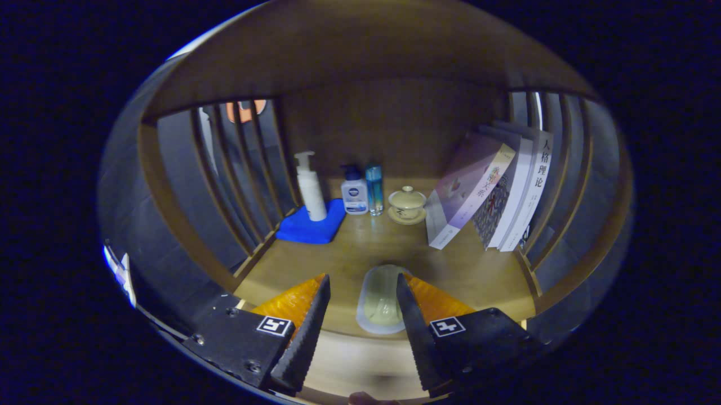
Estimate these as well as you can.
### Tell me the distance from the viewpoint to the soft cloth at pixel [309, 228].
Options: 112 cm | 37 cm | 64 cm | 193 cm
37 cm

### How far from the camera would you say the countertop at pixel [479, 275] is?
Options: 35 cm | 11 cm | 24 cm | 16 cm
24 cm

### Which is nearer to the camera, would you say: pixel [435, 188] or pixel [378, 91]?
Options: pixel [435, 188] | pixel [378, 91]
pixel [378, 91]

### At what distance from the camera does pixel [434, 164] appear?
Options: 37 cm | 17 cm
37 cm

### Pixel [279, 283] closer than pixel [363, 235]?
Options: No | Yes
Yes

### Where along the depth axis is pixel [471, 135], counting from the camera?
Options: 29 cm | 52 cm | 167 cm | 93 cm
29 cm

### Is pixel [466, 235] at less than 21 cm from the camera?
Options: Yes | No
No

### Kindly provide the distance between the soft cloth at pixel [309, 228] and the countertop at pixel [479, 275].
Options: 72 cm | 35 cm
35 cm

